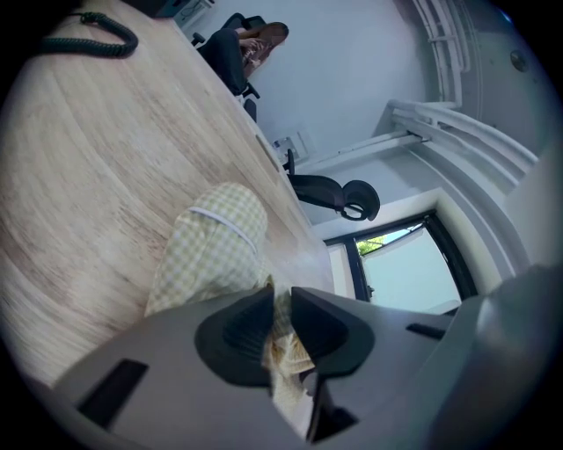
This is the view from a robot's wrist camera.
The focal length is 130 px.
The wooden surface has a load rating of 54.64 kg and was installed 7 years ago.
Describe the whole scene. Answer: The tilted, wide-angle view shows a light wood-grain surface with a yellow and white checked cloth item near the dark jaws of a gripper. Beyond it, a person sits in a chair by a pale wall, and an empty black office chair stands near a dark-framed window. A dark coiled cable lies on the surface, and white pipes or ducts run along the upper part of the room.
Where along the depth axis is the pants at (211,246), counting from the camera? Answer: It's about 8.7 cm away.
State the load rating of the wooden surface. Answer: The load rating of the wooden surface is 54.64 kg.
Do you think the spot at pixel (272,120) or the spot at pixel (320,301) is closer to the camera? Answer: The spot at pixel (320,301) is closer to the camera.
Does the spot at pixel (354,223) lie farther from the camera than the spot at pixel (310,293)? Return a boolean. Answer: true
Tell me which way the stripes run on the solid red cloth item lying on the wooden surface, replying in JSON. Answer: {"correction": "The cloth item on the wooden surface is not solid red with stripes; it has a pale yellow and white checked pattern."}
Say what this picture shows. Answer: A gripper is positioned over a light wooden surface with a checked cloth item on it, in a room with office chairs, a seated person and a window.
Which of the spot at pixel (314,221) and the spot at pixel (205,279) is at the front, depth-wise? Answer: Closer: the spot at pixel (205,279)
